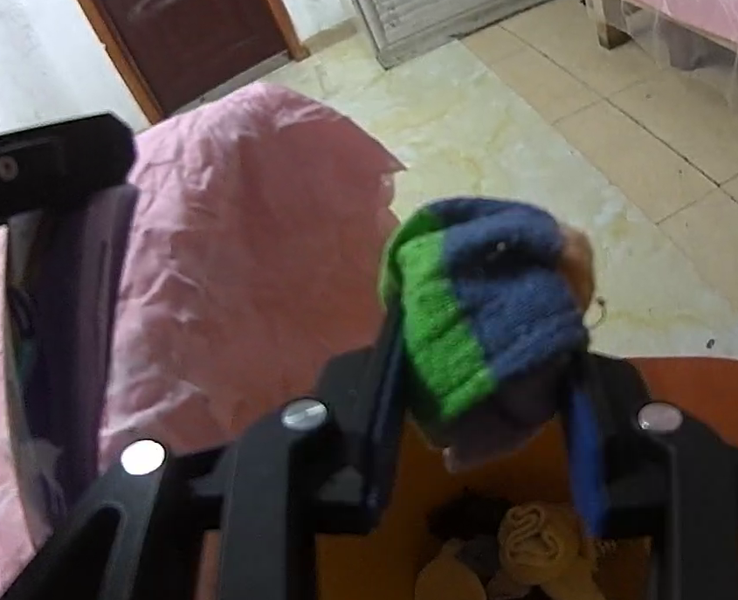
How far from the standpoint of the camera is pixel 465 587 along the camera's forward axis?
0.38 m

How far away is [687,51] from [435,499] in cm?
142.9

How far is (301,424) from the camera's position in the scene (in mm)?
84

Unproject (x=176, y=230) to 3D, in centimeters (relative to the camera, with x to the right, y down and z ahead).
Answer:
(-9.8, -3.1, 25.8)

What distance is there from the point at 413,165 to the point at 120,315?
4.558 feet

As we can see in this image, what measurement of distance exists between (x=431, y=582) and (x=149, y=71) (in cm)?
269.0

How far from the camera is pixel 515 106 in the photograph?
151.0 centimetres

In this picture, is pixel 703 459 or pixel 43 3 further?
pixel 43 3

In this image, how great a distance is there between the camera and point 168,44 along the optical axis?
2347 mm

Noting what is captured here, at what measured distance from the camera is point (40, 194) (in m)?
0.11

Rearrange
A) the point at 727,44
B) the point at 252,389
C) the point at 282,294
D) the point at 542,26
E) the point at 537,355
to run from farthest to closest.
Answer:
the point at 542,26 → the point at 727,44 → the point at 282,294 → the point at 252,389 → the point at 537,355

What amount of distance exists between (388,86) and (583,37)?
75.7 centimetres

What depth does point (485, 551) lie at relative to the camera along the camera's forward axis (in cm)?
38.6

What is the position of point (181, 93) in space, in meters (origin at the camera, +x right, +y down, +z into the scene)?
(-1.018, -1.008, 2.535)

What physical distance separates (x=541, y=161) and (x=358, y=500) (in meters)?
1.38

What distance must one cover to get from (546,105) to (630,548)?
1402mm

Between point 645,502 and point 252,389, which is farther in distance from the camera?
point 252,389

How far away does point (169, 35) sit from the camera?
7.573 ft

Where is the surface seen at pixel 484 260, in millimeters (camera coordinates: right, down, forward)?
(22, -7, 101)

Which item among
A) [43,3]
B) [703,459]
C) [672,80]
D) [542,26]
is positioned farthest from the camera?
[43,3]

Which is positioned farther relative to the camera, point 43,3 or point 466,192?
point 43,3

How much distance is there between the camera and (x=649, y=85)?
130.9 cm

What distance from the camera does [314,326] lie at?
1.113 feet
